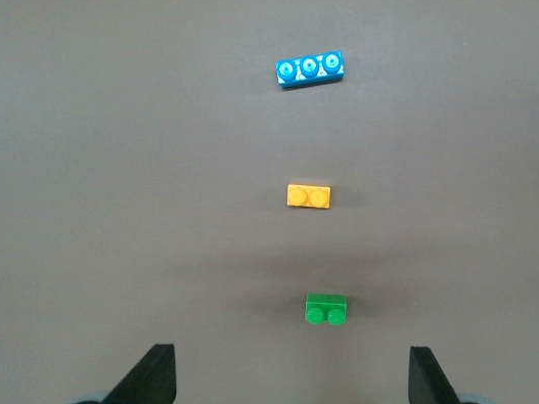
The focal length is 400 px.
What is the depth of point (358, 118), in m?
0.603
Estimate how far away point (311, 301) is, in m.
0.620
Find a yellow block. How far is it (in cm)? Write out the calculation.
Pixel: (301, 195)
Endpoints: (288, 195), (330, 197)
Apparent span = sqrt((330 - 288)^2 + (197 - 195)^2) = 42 px
Actual span: about 6.2 cm
Depth = focal length * actual span / apparent span = 400 * 6.2 / 42 = 59.0 cm
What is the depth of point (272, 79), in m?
0.594
